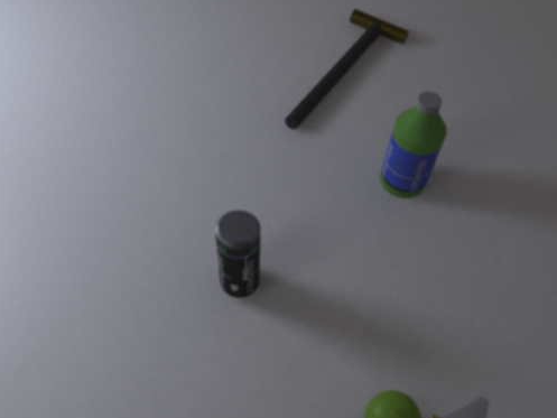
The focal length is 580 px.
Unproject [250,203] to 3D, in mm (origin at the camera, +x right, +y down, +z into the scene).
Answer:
(-41, -8, 852)

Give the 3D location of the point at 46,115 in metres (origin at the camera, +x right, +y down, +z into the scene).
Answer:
(-0.380, -0.152, 0.938)

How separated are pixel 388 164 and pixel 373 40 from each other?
322 millimetres

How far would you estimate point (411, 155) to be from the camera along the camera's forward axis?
789mm

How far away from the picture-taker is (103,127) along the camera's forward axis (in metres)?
0.928

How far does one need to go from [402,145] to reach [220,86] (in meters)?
0.359

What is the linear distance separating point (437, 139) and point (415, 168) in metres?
0.056

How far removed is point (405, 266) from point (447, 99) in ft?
1.135

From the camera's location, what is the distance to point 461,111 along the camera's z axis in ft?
3.200

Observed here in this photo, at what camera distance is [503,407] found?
27.46 inches

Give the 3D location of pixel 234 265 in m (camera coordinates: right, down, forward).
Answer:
(-0.052, 0.066, 0.689)

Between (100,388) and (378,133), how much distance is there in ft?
1.837

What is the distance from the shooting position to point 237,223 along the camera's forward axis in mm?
671

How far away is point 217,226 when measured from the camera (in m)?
0.668

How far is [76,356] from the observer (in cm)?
71.1

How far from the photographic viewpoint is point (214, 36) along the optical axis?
106.6 centimetres

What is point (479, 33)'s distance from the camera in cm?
109.6
